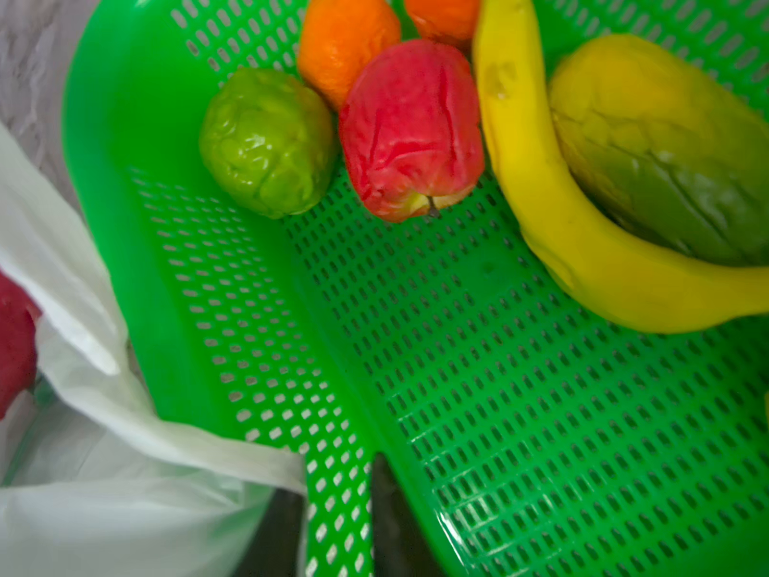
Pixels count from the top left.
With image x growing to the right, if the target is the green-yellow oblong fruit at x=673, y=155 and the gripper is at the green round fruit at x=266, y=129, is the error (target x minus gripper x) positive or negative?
positive
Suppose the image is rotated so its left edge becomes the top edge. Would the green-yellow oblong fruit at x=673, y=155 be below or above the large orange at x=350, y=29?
below
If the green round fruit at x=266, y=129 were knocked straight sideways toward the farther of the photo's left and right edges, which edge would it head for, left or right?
right
